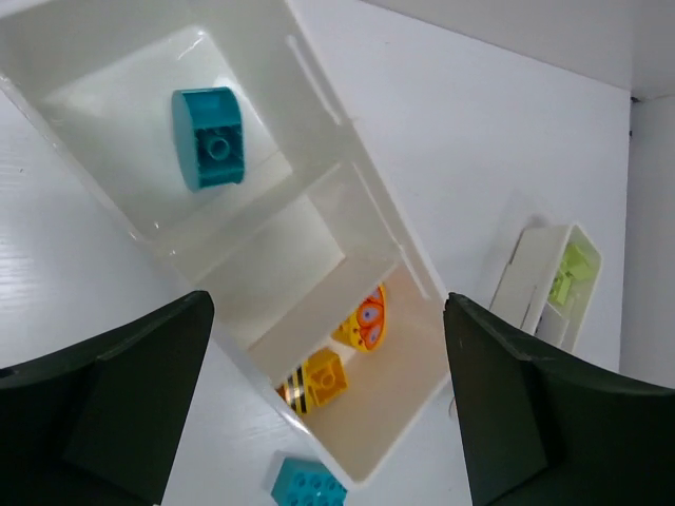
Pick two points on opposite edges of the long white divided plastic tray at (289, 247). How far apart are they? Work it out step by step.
Actual size ≈ 15.5 cm
Opposite edges: (167, 263), (344, 112)
Size in pixels = √((344 − 167)² + (263 − 112)²) = 233 px
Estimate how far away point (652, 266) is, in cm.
70.4
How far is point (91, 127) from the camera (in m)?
0.252
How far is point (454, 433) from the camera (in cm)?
46.5
